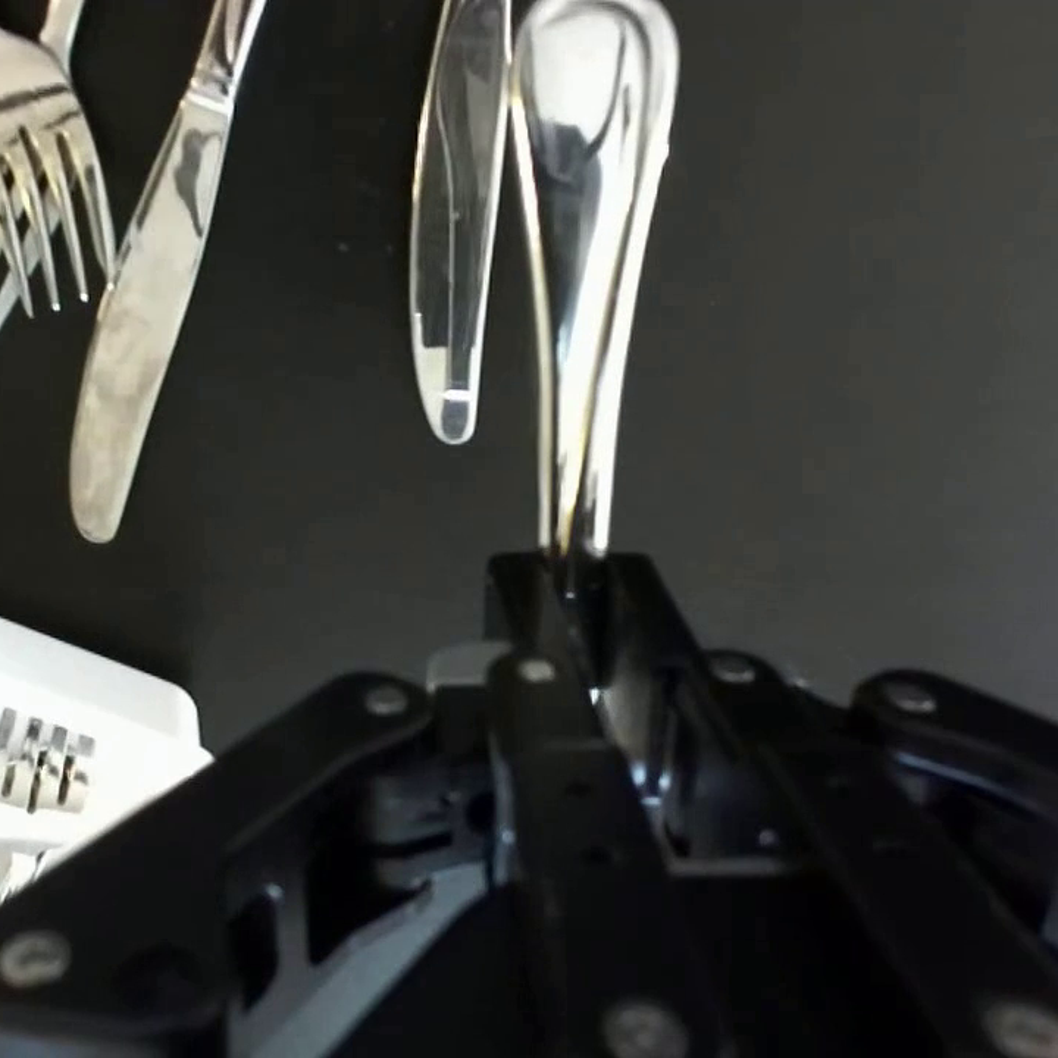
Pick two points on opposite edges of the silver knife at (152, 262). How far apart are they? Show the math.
Real size ~ 1.7 cm
Opposite edges: (120, 252), (194, 276)
Size in pixels = sqrt((194 - 120)**2 + (276 - 252)**2) = 78 px
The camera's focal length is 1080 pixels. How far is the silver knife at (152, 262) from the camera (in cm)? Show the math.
Depth = focal length * real size / size in pixels = 1080 * 1.7 / 78 = 23.5 cm
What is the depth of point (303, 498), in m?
0.272
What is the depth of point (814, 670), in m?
0.296
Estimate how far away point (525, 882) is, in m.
0.086
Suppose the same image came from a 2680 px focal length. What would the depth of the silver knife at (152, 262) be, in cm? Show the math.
Depth = focal length * real size / size in pixels = 2680 * 1.7 / 78 = 58.4 cm
